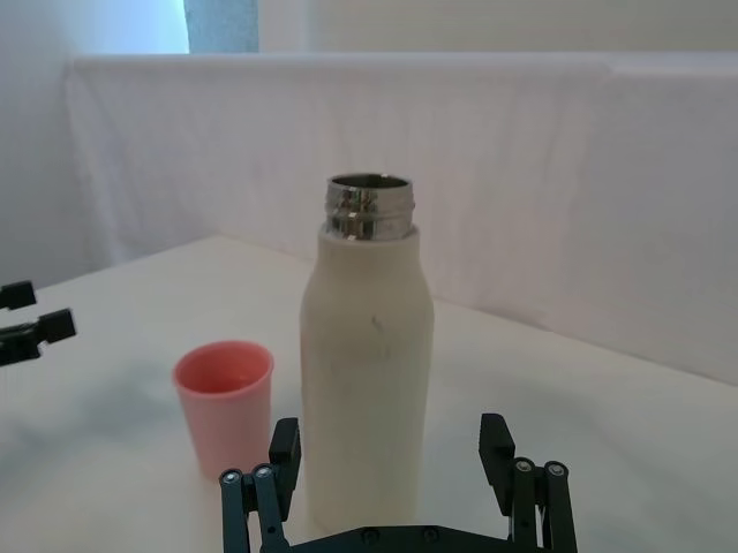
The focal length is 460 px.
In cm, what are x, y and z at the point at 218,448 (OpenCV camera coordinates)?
(-10.4, 11.2, 30.7)

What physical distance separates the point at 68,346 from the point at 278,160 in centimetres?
36.3

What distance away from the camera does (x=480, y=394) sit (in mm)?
427

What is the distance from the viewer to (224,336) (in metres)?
0.508

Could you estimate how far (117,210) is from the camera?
0.948 meters

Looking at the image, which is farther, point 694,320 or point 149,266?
point 149,266

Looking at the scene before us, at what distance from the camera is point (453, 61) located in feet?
1.619

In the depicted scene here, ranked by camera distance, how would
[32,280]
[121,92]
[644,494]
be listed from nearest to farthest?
[644,494], [121,92], [32,280]

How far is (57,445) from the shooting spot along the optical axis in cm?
34.9

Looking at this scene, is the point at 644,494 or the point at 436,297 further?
the point at 436,297

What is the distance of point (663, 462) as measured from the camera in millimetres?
353

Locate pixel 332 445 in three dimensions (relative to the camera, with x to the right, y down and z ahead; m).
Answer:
(-0.019, 0.077, 0.216)

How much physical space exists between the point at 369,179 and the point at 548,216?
334 millimetres

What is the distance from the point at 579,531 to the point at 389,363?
20.9 centimetres

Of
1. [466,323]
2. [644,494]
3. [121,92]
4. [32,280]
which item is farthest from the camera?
[32,280]

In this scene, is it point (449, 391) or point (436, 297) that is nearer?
point (449, 391)

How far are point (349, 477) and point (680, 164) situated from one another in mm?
398

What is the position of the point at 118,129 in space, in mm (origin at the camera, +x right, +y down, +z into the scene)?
(-478, -291, 848)

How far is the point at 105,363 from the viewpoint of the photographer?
1.487ft

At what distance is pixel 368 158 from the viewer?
1.920 feet

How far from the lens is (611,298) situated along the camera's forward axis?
48.4 centimetres

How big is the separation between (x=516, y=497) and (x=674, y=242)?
39.4 cm

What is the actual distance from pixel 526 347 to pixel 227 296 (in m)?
0.380
